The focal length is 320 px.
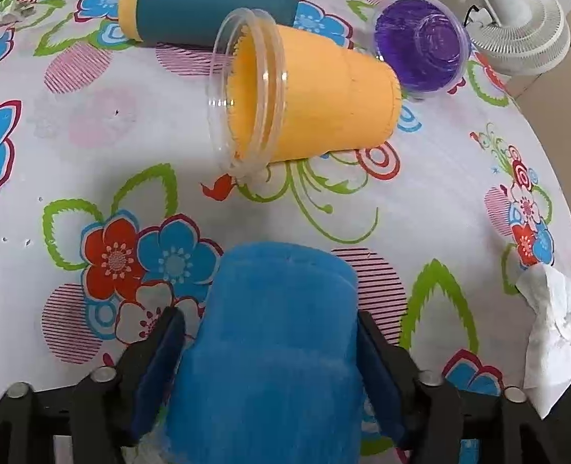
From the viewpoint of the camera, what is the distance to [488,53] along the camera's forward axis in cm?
50.7

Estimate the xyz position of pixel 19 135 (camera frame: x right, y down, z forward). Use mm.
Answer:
(-163, -61, 136)

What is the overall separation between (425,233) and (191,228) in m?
0.13

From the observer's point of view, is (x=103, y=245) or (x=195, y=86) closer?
(x=103, y=245)

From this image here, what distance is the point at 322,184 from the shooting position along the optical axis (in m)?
0.17

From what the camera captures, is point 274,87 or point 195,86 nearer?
point 274,87

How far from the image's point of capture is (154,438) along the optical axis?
108 mm

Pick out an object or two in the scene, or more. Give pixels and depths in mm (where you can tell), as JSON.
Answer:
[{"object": "purple cup", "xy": [420, 46], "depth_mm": 203}, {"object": "floral table", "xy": [5, 202], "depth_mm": 123}, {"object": "orange cup", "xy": [308, 95], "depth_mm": 109}, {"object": "blue cup", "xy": [272, 366], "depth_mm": 75}, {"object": "crumpled tissue", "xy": [558, 335]}]

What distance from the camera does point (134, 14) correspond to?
0.14 m

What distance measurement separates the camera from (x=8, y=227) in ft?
0.39

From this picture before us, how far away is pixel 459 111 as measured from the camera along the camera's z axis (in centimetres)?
21.8

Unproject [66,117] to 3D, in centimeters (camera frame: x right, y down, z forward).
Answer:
(-13.1, -7.0, 14.7)

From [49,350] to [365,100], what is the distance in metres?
0.18

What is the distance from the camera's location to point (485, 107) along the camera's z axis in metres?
0.23

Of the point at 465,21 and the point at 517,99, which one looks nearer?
the point at 465,21

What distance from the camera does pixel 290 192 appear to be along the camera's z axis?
0.524 feet

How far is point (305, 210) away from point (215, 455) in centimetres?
11.9

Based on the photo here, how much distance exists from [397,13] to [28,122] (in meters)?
0.27
